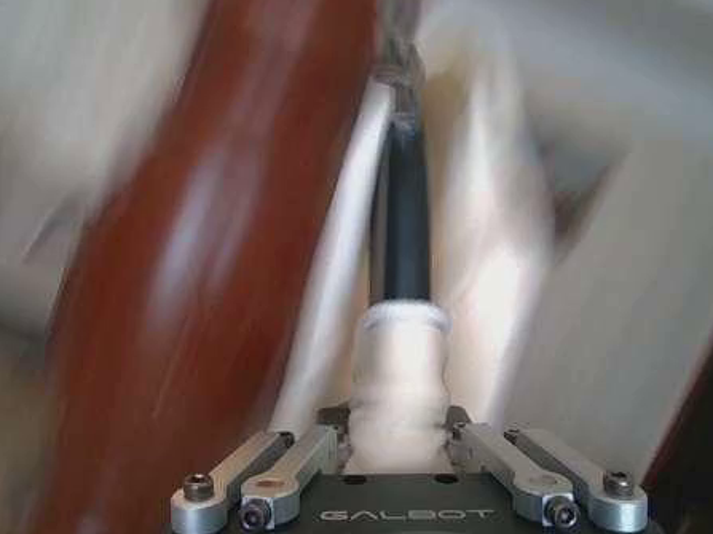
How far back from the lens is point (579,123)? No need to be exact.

3.0 m

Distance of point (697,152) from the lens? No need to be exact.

3.1 m

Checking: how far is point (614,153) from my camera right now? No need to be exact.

3.0 m

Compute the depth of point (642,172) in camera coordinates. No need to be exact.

3.0 m

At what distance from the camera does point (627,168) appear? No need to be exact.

3.0 m

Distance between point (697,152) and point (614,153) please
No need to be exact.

0.4 m

